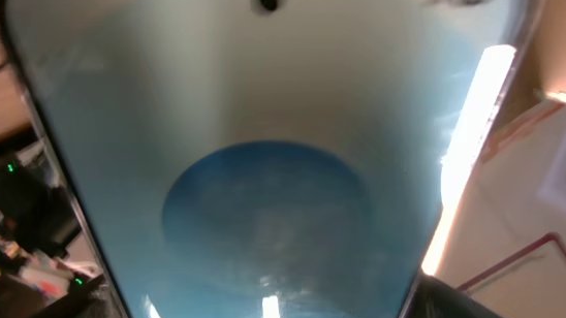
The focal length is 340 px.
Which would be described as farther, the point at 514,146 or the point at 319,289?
the point at 514,146

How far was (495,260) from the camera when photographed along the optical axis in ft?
7.33

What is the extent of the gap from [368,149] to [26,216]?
509mm

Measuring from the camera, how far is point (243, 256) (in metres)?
0.08

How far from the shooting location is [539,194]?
2.32 meters

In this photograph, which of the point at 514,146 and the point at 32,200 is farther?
the point at 514,146

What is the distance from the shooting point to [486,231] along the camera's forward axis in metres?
2.34

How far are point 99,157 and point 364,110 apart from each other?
0.171ft

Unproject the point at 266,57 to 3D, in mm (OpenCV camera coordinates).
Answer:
(-3, -18, 58)

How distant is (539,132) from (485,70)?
10.171 ft

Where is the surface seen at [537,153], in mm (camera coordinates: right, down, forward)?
(1832, -41, 2467)

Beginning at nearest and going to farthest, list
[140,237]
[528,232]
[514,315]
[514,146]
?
[140,237] < [514,315] < [528,232] < [514,146]

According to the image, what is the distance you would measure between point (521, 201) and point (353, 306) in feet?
9.14

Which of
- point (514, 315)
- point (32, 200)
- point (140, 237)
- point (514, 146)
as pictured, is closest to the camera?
point (140, 237)

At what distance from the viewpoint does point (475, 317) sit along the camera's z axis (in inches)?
2.58

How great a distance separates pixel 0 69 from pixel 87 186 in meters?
0.32

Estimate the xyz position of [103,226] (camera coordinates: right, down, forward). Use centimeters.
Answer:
(-3.9, 1.5, 7.1)

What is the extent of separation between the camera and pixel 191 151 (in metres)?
0.07

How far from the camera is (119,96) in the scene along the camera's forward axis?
0.06 meters

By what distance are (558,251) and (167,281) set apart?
2.71 meters

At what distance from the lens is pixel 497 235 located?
230.1 centimetres

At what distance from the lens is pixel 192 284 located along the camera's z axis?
0.269ft

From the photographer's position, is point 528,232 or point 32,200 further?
point 528,232
